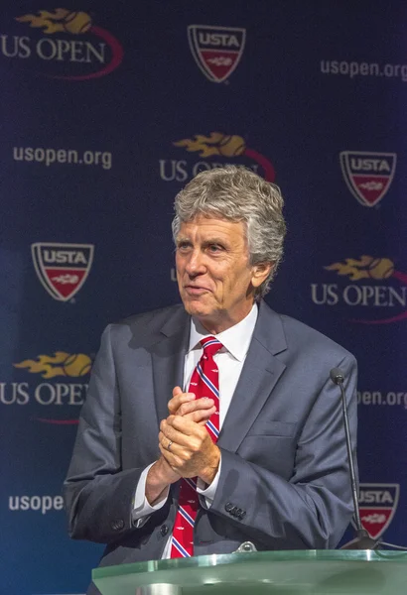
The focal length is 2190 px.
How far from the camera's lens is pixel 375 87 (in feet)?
28.0

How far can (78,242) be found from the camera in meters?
7.93

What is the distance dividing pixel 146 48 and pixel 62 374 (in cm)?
129

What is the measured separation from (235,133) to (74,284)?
903 mm

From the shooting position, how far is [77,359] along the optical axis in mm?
7852

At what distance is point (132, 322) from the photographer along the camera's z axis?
6.10m

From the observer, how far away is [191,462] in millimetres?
5008

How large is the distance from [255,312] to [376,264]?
7.80 feet

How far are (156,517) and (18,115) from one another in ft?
9.13

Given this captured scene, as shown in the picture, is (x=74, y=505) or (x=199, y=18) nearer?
(x=74, y=505)

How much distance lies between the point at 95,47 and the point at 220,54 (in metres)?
0.52

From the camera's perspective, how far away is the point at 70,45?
8016mm

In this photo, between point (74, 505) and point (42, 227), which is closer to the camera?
point (74, 505)

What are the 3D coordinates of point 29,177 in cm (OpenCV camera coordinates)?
(-63, -43, 787)

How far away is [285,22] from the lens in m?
8.43

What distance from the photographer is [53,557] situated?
25.2 feet

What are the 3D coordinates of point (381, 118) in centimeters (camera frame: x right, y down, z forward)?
(69, -70, 854)

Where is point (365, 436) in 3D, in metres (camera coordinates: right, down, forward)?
(0.61, 0.53, 8.26)

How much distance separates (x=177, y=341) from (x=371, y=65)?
2.89 metres

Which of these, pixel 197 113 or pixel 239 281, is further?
pixel 197 113

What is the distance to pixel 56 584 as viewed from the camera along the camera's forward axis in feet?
25.1
